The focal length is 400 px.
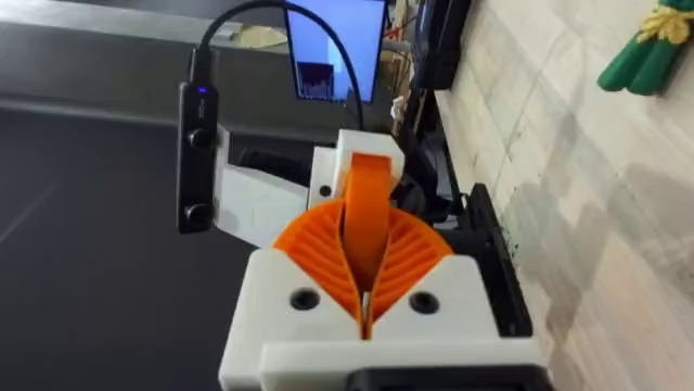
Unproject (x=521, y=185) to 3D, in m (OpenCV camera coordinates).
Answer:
(0.165, -0.004, 0.386)

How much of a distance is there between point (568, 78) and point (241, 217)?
0.288 m

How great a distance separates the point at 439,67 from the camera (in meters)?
0.653

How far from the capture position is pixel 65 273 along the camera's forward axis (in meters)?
2.107

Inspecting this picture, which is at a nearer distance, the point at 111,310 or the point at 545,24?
the point at 545,24

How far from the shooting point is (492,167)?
0.462m

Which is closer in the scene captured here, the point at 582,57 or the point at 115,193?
the point at 582,57

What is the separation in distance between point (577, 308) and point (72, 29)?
3600mm

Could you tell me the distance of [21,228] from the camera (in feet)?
7.536

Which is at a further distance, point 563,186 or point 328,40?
point 328,40

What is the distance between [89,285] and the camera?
207.0cm

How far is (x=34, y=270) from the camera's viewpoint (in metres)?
2.105

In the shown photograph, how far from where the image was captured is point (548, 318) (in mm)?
317

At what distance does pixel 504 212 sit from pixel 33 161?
10.696 feet

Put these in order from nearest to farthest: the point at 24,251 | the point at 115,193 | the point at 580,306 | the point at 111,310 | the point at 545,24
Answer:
1. the point at 580,306
2. the point at 545,24
3. the point at 111,310
4. the point at 24,251
5. the point at 115,193

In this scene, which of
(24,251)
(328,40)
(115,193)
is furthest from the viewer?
(115,193)

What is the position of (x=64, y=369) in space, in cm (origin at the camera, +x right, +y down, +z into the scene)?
(-127.1, 80.1, 175.5)

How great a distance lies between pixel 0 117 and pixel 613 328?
3.930 m

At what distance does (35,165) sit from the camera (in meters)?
2.660

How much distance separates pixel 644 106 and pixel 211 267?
2262 millimetres

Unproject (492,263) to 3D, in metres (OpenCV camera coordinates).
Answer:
(0.143, 0.075, 0.400)

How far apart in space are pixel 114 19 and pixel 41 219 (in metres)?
1.595

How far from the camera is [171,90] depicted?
3033mm
